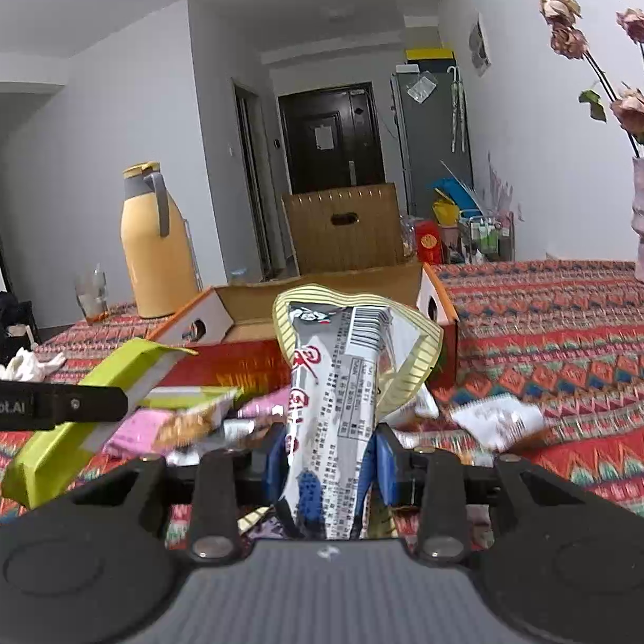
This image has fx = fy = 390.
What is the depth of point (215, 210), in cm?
282.9
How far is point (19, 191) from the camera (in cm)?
283.1
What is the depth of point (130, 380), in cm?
20.1
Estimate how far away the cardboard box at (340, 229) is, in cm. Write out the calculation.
True span ≈ 37.6 cm
Opposite edges: (291, 236), (400, 222)
Apparent span = √((400 − 291)² + (236 − 222)²) = 110 px
Distance = focal length × true span / apparent span = 390 × 37.6 / 110 = 133.3 cm
